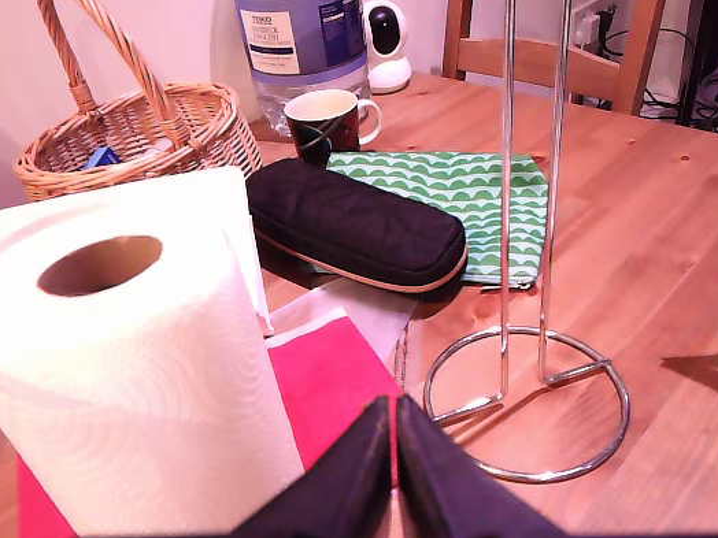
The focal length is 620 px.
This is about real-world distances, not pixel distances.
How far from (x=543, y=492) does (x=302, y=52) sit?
21.99 inches

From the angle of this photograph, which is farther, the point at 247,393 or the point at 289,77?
the point at 289,77

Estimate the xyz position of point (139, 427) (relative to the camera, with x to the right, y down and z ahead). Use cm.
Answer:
(-7.7, 5.6, 21.8)

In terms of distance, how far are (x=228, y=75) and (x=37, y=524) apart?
610mm

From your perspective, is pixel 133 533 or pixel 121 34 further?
pixel 121 34

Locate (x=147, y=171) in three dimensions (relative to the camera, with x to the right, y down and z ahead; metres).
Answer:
(-0.179, -0.082, 0.531)

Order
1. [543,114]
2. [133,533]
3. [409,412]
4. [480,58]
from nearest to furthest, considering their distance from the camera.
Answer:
1. [409,412]
2. [133,533]
3. [543,114]
4. [480,58]

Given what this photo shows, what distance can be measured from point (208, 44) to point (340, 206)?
0.384 m

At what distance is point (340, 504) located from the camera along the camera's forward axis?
0.283 feet

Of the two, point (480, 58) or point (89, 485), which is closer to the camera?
point (89, 485)

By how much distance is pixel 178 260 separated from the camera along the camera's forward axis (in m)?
0.230

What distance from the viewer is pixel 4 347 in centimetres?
20.1

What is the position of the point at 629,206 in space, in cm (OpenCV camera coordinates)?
(26.0, -6.1, 59.5)

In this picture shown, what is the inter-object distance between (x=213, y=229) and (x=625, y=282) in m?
0.382

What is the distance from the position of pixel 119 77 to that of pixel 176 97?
0.119 m

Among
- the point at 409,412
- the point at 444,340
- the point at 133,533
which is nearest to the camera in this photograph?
the point at 409,412

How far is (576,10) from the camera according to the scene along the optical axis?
1.409 meters

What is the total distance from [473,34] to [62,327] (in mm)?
969

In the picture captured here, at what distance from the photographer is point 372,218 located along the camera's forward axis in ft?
1.716

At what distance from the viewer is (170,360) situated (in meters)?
0.211

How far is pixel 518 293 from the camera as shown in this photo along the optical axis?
0.513m

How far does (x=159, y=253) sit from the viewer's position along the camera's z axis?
0.810 feet

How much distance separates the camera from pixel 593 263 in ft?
1.745
